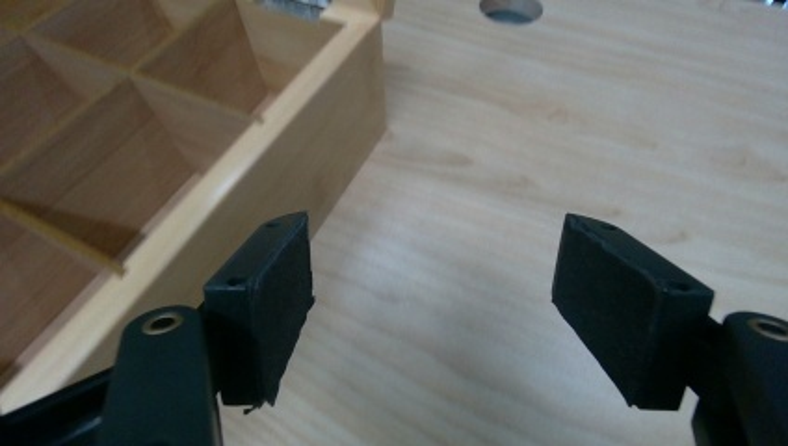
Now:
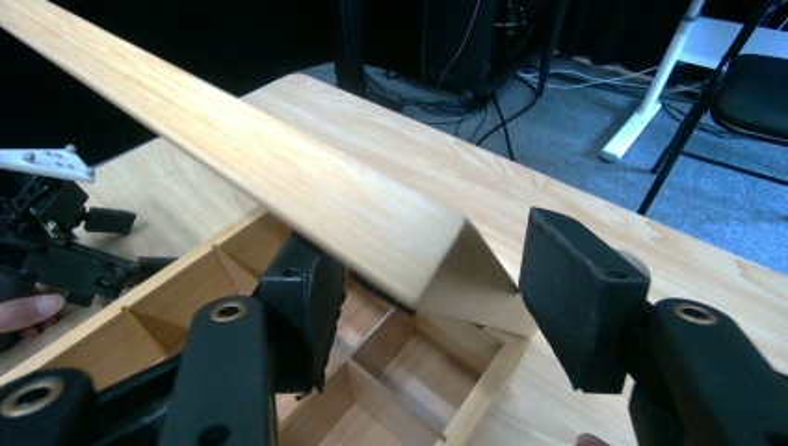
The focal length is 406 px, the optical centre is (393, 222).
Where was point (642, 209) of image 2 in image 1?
hidden
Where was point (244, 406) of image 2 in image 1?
on the gripper
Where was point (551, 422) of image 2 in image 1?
[437, 153]
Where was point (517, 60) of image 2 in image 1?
out of view
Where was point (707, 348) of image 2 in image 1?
on the gripper
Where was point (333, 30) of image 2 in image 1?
out of view
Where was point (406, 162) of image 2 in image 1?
out of view
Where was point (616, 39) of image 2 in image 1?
out of view
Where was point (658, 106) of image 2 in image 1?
out of view
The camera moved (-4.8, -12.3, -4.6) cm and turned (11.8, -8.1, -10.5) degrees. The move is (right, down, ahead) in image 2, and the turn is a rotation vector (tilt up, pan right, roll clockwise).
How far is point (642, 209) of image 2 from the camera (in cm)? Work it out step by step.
In image 1: hidden, so can't triangulate
Depth ≈ 110.6 cm
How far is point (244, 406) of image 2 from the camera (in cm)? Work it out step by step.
In image 1: it moves with the camera, so can't triangulate
Depth ≈ 4.9 cm
